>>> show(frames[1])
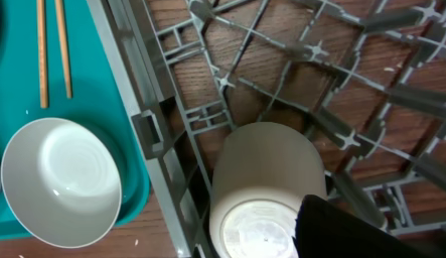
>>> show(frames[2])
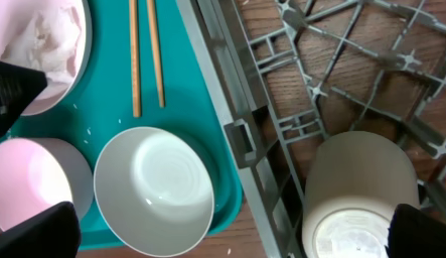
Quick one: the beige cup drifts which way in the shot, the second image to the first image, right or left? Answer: left
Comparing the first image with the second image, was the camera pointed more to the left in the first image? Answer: no
